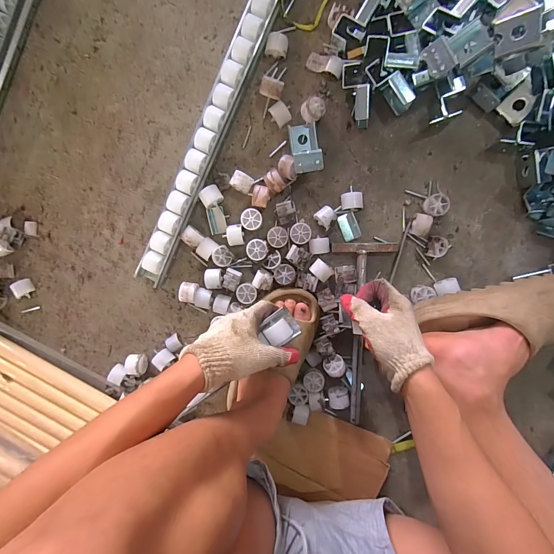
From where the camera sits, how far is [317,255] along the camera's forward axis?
522mm

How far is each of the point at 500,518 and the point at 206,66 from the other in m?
0.698

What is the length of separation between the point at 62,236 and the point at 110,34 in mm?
353

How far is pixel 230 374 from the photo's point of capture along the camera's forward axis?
350 mm

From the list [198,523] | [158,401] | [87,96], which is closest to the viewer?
[198,523]

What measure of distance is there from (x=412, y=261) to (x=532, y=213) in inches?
7.84

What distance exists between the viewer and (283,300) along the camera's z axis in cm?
51.4

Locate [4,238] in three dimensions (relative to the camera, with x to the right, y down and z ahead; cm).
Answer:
(-48.3, -6.8, 55.1)

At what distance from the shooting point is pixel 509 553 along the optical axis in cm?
27.9

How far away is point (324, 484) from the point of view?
0.538 metres

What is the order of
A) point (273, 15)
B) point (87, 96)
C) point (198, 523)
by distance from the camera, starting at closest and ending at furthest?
1. point (198, 523)
2. point (273, 15)
3. point (87, 96)

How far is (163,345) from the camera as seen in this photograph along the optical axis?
57.3 cm

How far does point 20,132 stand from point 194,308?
0.437 metres

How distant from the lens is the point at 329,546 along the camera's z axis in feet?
1.309

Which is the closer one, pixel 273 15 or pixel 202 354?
pixel 202 354

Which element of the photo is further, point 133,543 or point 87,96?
point 87,96

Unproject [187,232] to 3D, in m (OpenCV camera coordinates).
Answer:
(-0.147, -0.072, 0.511)

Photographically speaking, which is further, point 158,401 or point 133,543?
point 158,401

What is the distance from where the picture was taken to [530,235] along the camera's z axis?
506mm

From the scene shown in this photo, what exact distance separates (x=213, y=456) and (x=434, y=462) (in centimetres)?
23.4

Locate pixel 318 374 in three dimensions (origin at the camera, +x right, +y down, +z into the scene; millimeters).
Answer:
(71, 165, 530)

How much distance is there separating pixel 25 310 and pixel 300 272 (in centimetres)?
51.8

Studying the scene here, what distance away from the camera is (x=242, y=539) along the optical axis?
27.9cm
